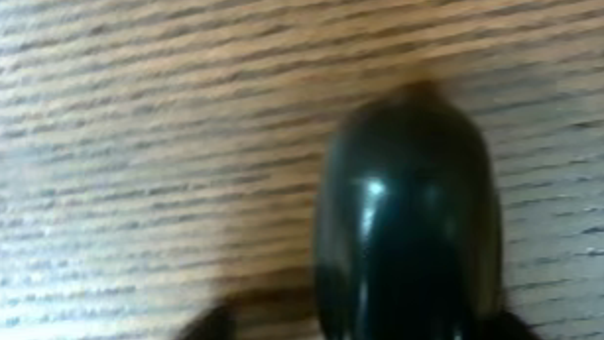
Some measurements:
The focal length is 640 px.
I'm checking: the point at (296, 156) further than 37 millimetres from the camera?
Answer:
yep
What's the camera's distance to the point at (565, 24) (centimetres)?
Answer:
7.7
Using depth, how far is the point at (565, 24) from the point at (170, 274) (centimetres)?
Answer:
6.5
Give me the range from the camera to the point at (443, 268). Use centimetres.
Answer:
7.6
